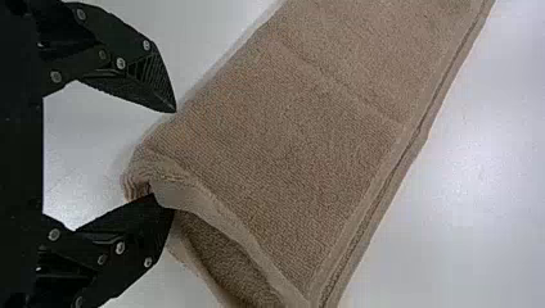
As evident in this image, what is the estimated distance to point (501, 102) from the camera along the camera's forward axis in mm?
301

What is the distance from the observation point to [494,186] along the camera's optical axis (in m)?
0.27

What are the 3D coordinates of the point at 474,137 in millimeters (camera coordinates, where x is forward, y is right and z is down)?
(291, 209, -16)

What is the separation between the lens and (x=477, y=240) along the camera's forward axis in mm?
257

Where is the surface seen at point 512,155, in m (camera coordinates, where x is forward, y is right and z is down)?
(0.281, 0.240, 0.003)

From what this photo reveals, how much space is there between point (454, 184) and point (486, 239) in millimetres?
56

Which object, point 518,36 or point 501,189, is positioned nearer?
point 501,189

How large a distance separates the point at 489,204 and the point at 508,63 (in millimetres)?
171

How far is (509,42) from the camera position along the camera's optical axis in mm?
324

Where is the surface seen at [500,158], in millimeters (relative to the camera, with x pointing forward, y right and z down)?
(281, 228, 6)

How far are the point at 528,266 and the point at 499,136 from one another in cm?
12.6

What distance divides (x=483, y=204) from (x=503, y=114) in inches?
4.11

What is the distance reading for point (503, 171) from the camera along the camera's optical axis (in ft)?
0.91

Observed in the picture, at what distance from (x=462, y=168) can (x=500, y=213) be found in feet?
0.17

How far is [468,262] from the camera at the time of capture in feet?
0.82

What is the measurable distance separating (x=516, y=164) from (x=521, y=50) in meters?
0.14

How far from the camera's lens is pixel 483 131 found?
0.29 meters

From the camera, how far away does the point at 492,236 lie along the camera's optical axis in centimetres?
25.8

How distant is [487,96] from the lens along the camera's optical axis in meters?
0.30
